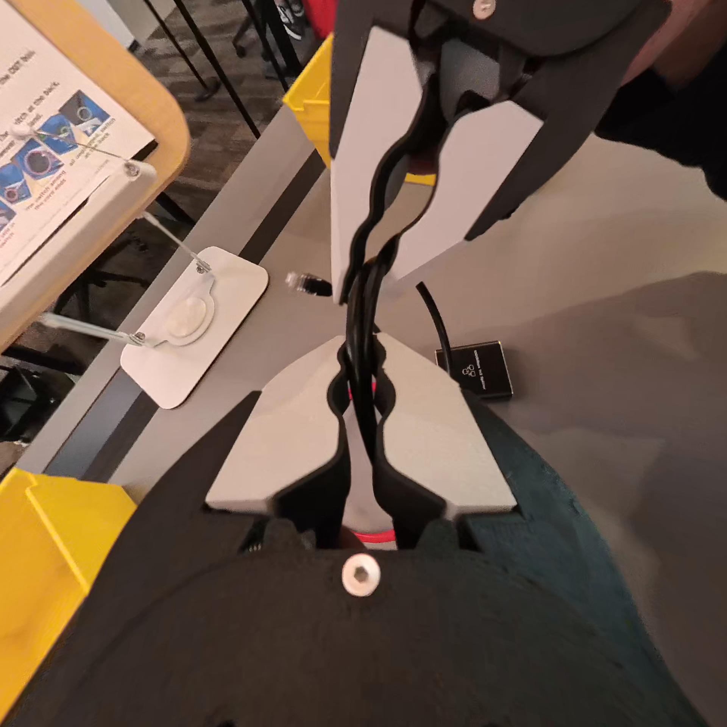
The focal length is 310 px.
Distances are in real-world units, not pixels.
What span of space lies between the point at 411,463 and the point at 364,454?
0.232m

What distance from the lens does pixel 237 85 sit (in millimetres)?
2275

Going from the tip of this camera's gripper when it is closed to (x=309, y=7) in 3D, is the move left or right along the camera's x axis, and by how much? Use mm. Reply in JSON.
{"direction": "left", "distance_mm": 351}

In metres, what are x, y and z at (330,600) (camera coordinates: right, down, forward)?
(-0.005, 0.036, 0.046)

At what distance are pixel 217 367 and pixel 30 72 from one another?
0.294m

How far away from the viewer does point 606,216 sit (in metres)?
0.301

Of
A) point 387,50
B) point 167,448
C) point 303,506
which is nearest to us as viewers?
point 303,506

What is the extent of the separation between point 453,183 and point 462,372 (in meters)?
0.182

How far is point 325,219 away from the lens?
0.425m

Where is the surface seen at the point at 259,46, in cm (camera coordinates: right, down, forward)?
(-80.9, -247.7, 238.2)

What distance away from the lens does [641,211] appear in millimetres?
292

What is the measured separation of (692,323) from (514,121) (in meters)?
0.267

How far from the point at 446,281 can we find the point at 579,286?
0.401 feet

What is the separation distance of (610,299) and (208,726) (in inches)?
13.86

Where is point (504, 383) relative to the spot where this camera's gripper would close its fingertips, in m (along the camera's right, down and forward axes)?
(0.118, 0.027, 0.114)

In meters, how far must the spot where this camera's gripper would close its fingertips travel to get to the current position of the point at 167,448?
0.348

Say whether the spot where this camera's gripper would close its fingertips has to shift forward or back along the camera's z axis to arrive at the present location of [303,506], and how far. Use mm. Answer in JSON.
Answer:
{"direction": "back", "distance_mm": 76}

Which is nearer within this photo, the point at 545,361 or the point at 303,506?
the point at 303,506

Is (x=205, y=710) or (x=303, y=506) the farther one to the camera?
(x=303, y=506)

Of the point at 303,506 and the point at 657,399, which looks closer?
the point at 303,506

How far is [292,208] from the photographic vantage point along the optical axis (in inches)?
17.94

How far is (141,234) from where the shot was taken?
194.1cm

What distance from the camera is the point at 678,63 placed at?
0.134 metres

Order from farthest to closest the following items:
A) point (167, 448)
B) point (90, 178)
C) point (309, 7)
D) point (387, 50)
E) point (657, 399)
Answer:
point (309, 7) → point (167, 448) → point (90, 178) → point (657, 399) → point (387, 50)

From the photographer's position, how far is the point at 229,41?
2613mm

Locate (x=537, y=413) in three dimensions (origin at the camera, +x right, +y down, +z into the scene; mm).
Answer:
(149, 43, 260)

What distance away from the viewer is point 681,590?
198 millimetres
